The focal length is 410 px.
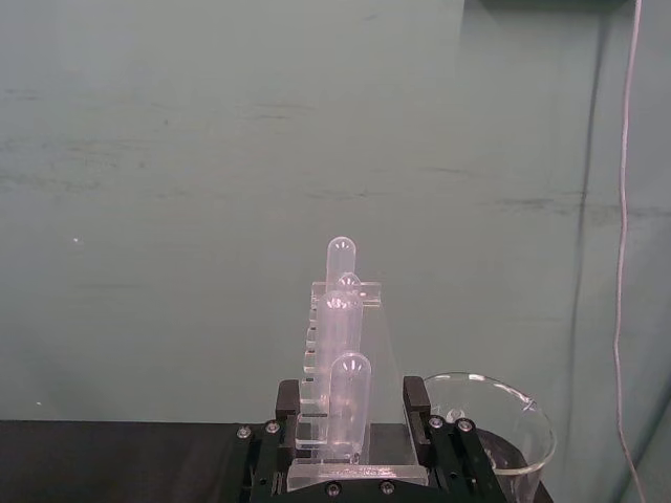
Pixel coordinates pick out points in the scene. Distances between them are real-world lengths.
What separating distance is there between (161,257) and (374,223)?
37.9cm

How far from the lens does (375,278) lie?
29.57 inches

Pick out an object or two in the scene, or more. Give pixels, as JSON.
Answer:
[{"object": "large glass beaker", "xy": [493, 424]}]

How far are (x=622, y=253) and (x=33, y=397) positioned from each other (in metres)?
1.167

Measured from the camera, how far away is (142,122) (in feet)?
2.108

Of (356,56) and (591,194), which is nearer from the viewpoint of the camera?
(356,56)

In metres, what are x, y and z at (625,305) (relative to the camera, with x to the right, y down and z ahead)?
(0.556, 0.101, 0.780)

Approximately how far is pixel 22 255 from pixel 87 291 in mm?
122

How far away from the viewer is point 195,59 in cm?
60.9

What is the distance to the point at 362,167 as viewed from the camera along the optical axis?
0.670 metres

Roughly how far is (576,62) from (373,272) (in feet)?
1.504

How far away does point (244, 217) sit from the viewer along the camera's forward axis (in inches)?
27.69

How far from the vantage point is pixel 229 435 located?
1.307 feet

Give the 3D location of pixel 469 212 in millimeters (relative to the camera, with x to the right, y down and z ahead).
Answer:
(229, -69, 699)

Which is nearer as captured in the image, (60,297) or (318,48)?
(318,48)

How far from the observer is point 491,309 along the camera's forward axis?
2.562ft

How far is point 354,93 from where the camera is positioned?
62.9 centimetres

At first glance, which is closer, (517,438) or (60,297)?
(517,438)
